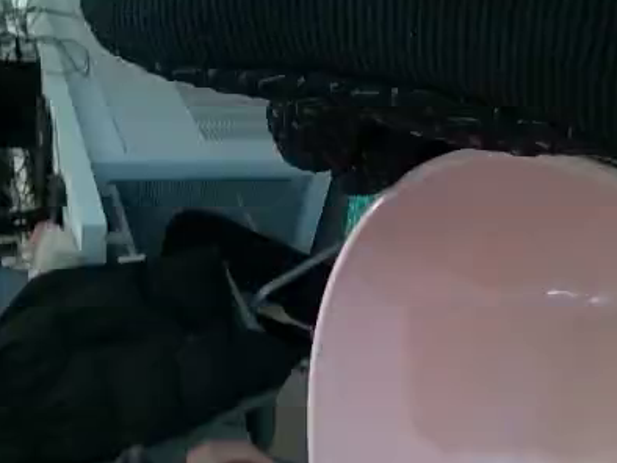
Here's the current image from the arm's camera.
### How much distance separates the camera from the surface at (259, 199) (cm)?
Close to 194.5 cm.

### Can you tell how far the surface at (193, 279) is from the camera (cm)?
Maybe 136.8 cm.

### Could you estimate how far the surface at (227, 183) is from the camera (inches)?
73.2 in.

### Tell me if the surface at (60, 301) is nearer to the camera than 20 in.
No.

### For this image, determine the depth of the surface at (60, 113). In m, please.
Around 1.769 m.

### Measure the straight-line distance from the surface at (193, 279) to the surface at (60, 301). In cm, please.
25.9 cm or so.

